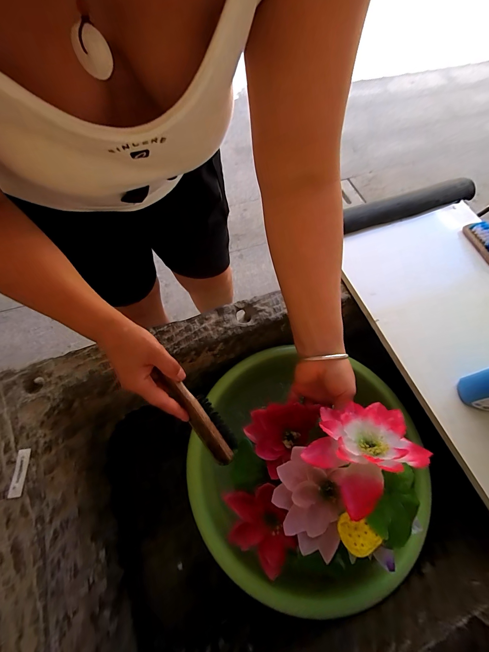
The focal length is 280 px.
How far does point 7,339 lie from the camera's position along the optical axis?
1.14 m

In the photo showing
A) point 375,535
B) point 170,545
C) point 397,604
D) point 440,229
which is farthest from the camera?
point 440,229

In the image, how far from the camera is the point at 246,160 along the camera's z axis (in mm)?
1507

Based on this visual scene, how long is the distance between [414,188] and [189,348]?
1.72 meters

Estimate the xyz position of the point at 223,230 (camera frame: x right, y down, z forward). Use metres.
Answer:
(-0.049, -0.219, 0.656)

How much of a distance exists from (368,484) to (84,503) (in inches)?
16.53

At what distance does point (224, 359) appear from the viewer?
527mm

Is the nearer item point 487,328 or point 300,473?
point 300,473

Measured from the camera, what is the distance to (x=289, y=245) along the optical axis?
0.35 metres

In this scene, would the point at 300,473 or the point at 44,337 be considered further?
the point at 44,337

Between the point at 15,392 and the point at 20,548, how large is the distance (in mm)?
206

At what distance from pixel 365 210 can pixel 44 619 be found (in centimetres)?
74.3

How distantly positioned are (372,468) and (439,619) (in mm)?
253

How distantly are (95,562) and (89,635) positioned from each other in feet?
0.24

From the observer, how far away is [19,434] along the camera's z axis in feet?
1.33

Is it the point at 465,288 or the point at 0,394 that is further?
the point at 465,288

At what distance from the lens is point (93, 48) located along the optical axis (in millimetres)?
164

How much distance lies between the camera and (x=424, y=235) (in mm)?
600

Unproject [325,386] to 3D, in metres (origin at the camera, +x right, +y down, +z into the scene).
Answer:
(0.109, 0.081, 0.381)

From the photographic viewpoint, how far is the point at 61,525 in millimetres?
383

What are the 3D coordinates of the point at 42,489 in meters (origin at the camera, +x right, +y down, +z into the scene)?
(-0.272, 0.221, 0.384)

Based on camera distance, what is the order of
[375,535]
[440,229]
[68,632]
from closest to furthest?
[375,535], [68,632], [440,229]

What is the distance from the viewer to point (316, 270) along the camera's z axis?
0.35 metres
